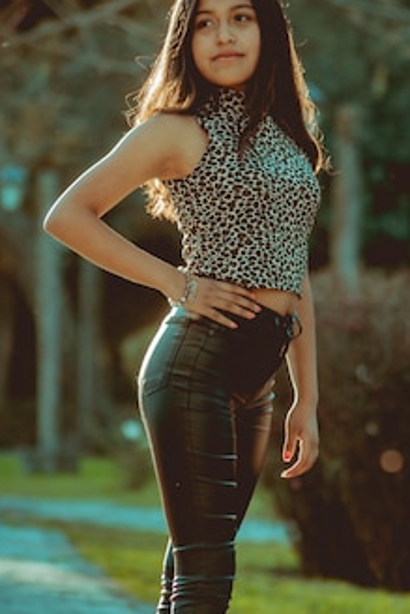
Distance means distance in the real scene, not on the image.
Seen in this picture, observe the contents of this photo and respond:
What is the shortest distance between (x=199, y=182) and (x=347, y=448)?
7014 mm

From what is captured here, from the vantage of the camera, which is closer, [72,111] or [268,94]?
[268,94]

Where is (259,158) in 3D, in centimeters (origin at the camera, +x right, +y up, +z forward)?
(13, 35, 427)

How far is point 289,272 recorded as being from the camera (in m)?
4.27

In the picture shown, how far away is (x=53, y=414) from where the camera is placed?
84.7 ft

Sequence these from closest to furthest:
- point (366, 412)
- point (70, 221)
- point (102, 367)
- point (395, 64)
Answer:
point (70, 221)
point (366, 412)
point (395, 64)
point (102, 367)

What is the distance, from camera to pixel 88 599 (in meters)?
9.89

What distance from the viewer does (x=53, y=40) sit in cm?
2215

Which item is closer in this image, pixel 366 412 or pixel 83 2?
pixel 366 412

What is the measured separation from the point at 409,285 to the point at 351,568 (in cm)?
202

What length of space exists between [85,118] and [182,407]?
74.8 feet

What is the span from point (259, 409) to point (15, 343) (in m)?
35.6

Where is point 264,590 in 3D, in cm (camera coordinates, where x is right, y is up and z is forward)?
(37, -174, 1109)

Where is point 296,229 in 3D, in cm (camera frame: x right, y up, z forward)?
(22, 18, 433)

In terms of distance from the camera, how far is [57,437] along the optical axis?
2548 cm

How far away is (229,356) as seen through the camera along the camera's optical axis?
4172 millimetres

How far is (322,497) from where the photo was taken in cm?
1177

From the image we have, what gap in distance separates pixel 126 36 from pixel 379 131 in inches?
144

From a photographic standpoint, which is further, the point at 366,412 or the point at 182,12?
the point at 366,412

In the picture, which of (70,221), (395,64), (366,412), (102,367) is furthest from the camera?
(102,367)

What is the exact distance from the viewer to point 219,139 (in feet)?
14.0

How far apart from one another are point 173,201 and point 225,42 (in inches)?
15.4

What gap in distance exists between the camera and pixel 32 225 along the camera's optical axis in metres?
28.2
